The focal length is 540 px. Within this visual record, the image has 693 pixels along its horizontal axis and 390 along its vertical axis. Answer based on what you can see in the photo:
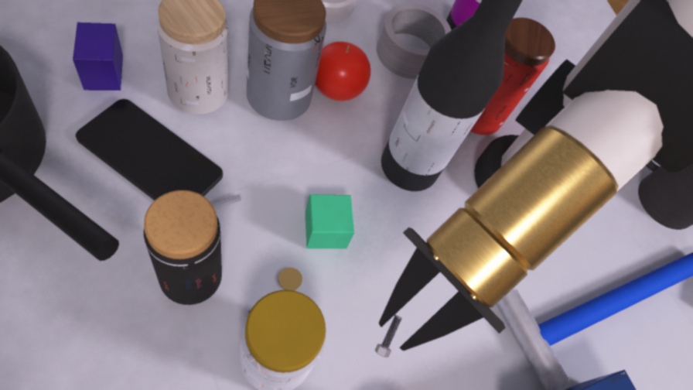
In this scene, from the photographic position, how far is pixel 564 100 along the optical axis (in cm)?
53.3

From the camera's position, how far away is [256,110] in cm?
66.0

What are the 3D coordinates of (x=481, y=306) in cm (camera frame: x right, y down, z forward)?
(8.8, 7.3, 35.0)

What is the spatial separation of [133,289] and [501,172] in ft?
1.26

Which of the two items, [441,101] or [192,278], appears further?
[441,101]

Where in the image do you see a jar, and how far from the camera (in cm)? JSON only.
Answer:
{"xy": [284, 56], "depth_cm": 56.4}

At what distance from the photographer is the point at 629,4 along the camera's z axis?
0.44 metres

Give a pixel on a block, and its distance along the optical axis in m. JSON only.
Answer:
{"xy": [329, 221], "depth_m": 0.565}

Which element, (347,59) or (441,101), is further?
(347,59)

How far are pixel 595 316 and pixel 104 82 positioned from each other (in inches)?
24.52

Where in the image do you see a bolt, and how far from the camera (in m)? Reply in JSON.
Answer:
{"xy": [384, 347], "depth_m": 0.370}

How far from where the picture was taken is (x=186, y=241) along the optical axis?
42.9 centimetres

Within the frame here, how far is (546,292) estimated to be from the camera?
626mm

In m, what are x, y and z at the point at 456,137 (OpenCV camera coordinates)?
(0.115, -0.060, 0.560)

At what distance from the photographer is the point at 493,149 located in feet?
2.19

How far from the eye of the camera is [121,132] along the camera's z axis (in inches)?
24.03

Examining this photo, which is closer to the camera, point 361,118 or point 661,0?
point 661,0

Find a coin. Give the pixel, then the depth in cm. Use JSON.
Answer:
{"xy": [290, 278], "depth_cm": 57.3}

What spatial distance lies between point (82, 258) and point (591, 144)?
480 millimetres

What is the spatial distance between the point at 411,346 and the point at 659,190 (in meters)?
0.49

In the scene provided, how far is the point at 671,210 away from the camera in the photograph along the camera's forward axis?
68.2cm
